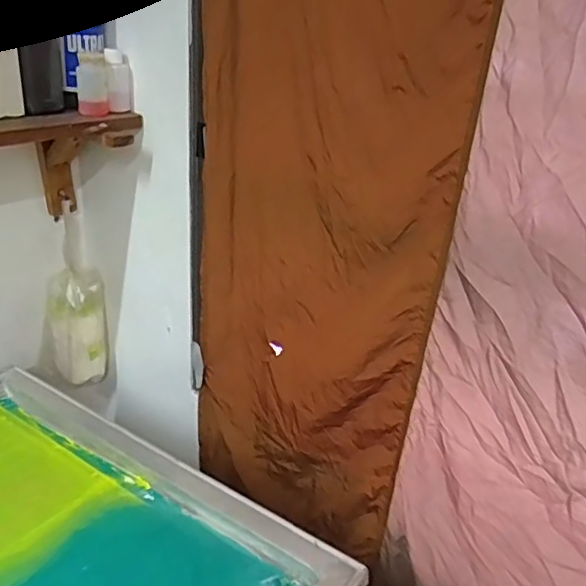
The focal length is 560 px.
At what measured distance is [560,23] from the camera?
1.593ft

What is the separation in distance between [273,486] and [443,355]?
0.469m

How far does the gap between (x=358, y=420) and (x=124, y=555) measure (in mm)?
352

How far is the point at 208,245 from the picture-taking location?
0.896 meters

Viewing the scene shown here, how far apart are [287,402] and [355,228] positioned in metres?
0.312

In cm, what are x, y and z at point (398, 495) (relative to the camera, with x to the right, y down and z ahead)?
(14.6, 27.9, 76.5)

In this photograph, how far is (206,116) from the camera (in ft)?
2.646

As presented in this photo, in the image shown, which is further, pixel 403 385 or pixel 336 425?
pixel 336 425

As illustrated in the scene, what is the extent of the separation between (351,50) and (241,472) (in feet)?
2.385

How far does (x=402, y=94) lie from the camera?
23.87 inches

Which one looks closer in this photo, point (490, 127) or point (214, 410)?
point (490, 127)

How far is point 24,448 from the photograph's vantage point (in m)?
0.765

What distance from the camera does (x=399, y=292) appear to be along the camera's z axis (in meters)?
0.694

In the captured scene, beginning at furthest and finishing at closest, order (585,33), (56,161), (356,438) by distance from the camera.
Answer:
(56,161) > (356,438) > (585,33)

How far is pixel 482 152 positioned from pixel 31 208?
81.8 centimetres

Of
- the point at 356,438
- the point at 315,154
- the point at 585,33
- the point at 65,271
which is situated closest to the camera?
the point at 585,33

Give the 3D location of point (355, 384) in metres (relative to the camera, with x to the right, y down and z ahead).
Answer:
(0.087, 0.127, 0.769)

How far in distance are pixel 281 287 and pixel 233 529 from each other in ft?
1.140

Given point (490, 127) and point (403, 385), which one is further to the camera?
point (403, 385)

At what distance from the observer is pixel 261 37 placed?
70.1 centimetres

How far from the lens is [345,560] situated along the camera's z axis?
22.95 inches

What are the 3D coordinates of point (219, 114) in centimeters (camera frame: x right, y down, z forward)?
(-10.5, -25.5, 79.1)

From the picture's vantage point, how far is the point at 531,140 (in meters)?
0.526
